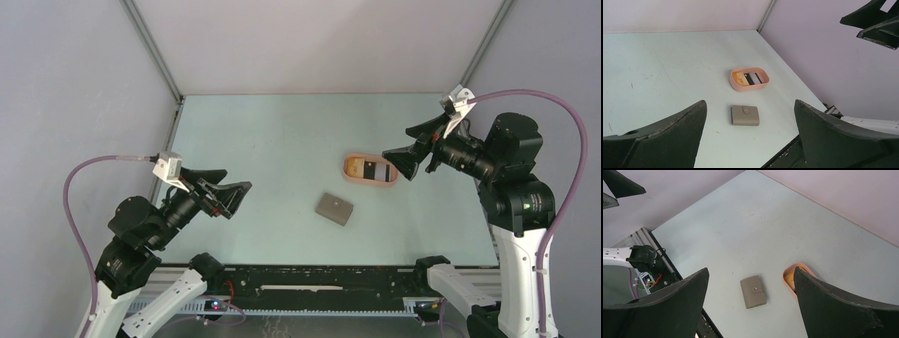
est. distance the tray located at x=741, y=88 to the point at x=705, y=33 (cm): 40.0
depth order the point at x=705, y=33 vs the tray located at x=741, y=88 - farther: point at x=705, y=33
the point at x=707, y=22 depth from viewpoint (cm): 81.0
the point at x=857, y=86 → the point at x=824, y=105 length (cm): 20.1
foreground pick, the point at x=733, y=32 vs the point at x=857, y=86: point at x=857, y=86
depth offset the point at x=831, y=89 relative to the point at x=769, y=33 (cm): -20.5
